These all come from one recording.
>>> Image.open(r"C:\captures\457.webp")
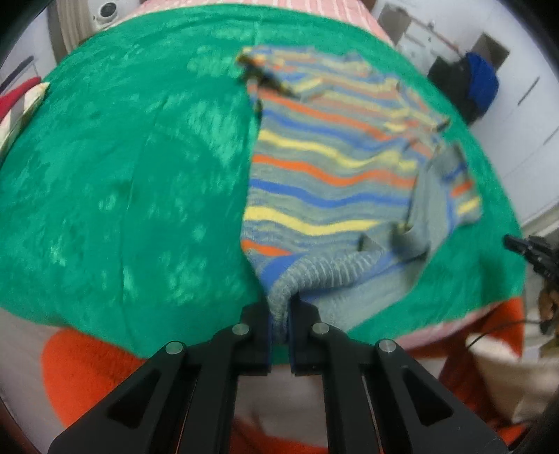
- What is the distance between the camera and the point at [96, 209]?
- around 152 mm
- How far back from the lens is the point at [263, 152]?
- around 208 mm
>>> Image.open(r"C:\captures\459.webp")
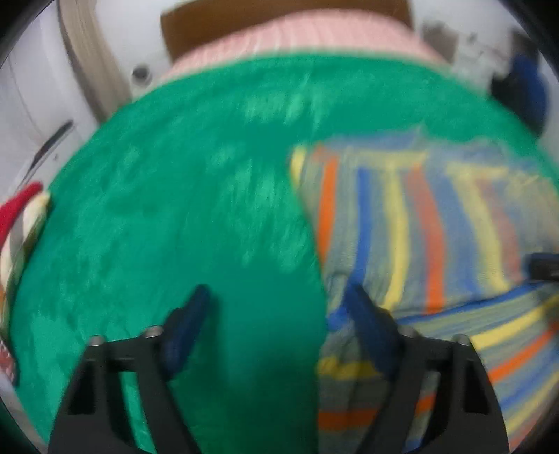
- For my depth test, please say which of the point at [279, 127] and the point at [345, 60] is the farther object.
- the point at [345, 60]
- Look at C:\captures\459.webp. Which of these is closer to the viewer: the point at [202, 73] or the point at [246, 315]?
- the point at [246, 315]
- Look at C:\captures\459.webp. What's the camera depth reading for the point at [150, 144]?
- around 266 mm
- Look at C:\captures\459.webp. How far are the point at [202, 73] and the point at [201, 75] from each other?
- around 46 mm
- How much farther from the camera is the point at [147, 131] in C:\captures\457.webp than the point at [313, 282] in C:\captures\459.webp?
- 73 mm
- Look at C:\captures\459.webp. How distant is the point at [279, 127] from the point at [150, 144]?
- around 198 mm
